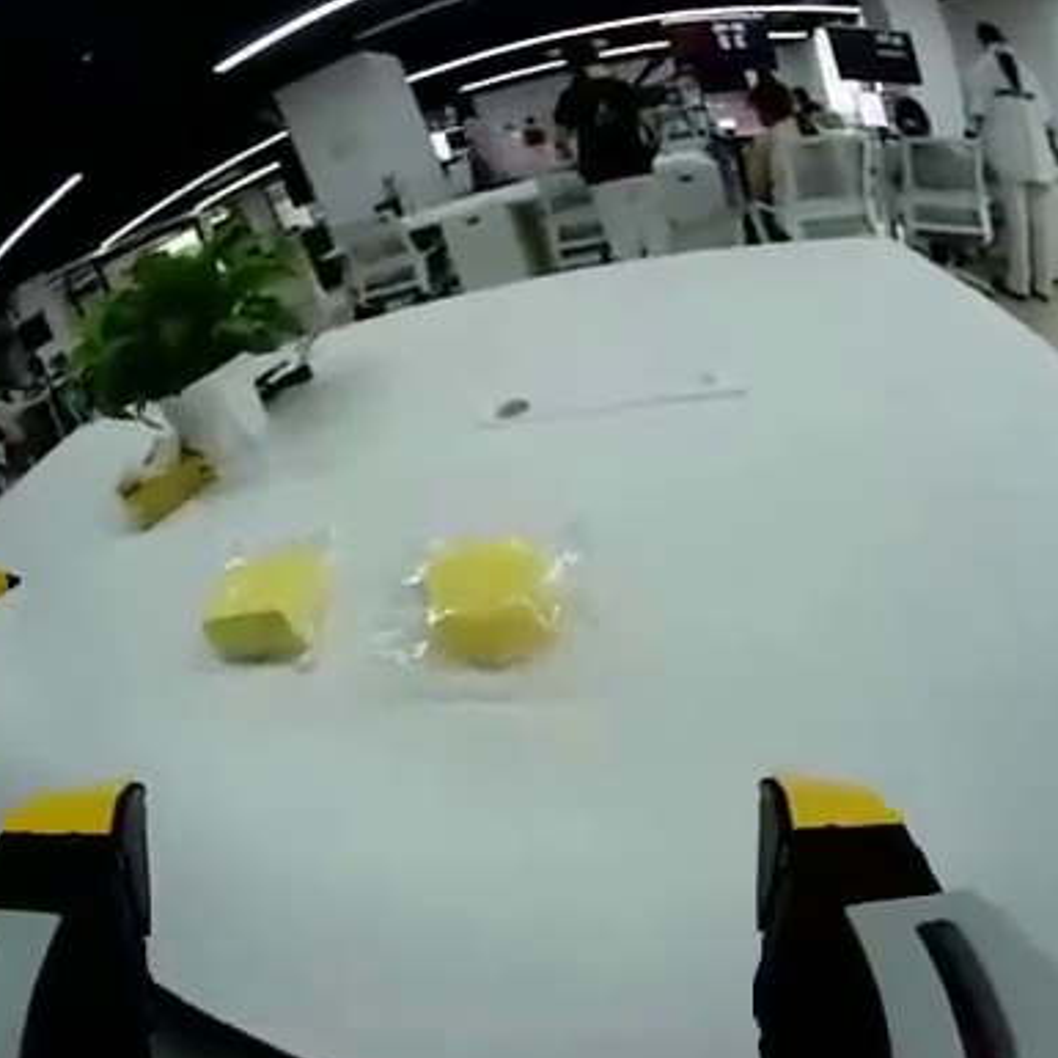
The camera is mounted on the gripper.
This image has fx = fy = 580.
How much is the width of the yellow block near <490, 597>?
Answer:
Approx. 7.9 cm
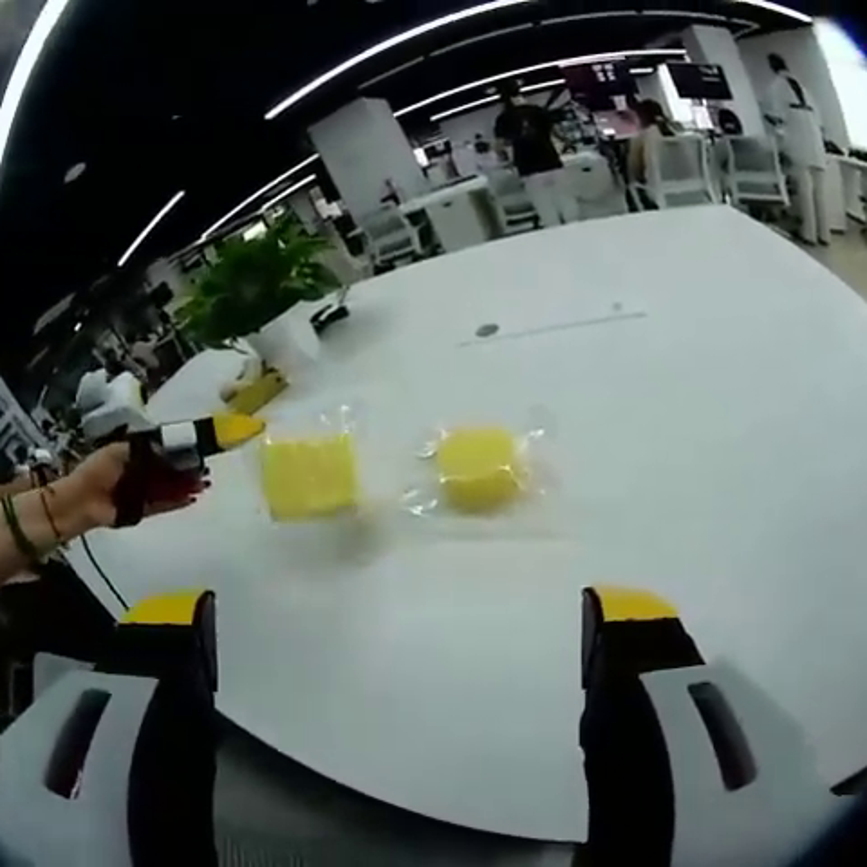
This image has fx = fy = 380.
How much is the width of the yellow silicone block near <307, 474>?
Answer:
Approx. 8.6 cm
